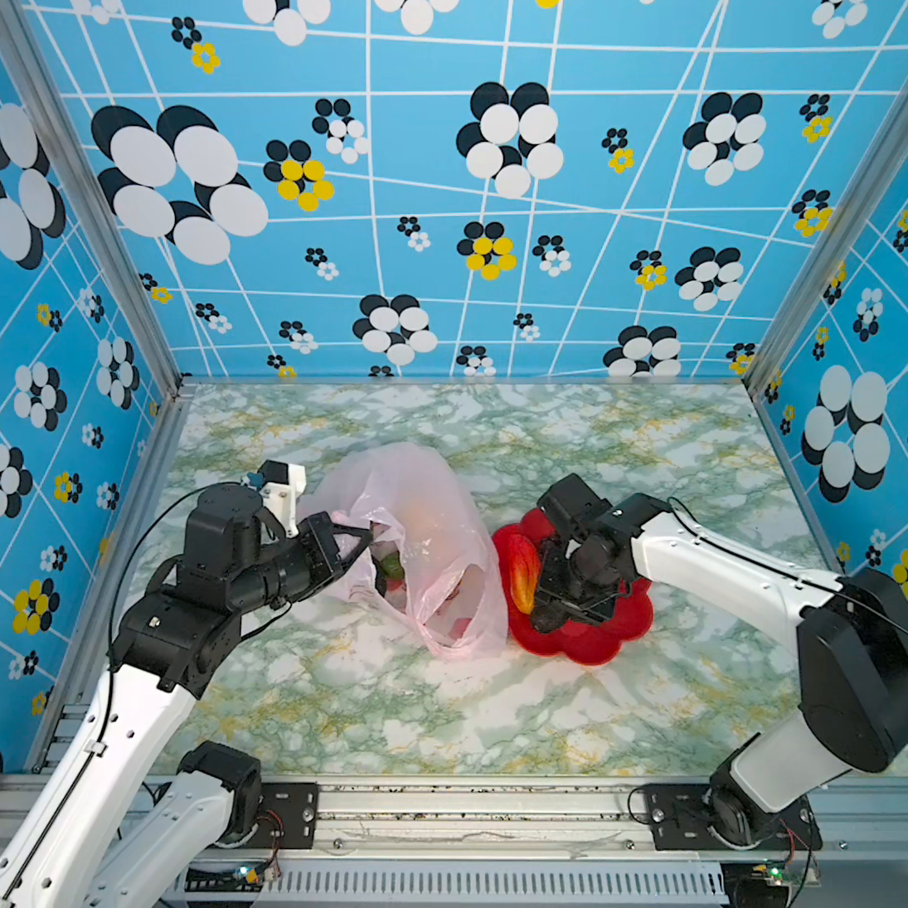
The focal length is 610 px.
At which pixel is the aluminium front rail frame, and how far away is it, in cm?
(381, 843), 74.0 cm
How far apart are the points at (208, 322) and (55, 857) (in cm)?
92.6
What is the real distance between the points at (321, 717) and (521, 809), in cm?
28.3
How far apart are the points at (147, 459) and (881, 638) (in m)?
1.13
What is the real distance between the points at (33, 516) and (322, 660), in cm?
45.4
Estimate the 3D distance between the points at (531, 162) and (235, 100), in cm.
44.4
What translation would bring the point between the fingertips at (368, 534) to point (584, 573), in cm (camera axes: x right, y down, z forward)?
25.6, 5.0, 2.0
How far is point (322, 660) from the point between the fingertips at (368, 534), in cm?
28.3
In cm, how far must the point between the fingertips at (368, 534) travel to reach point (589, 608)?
30.1
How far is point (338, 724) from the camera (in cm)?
82.6
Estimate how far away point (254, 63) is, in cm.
82.4
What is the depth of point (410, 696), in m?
0.85
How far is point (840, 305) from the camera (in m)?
1.02
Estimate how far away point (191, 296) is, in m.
1.12
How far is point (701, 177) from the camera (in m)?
0.94
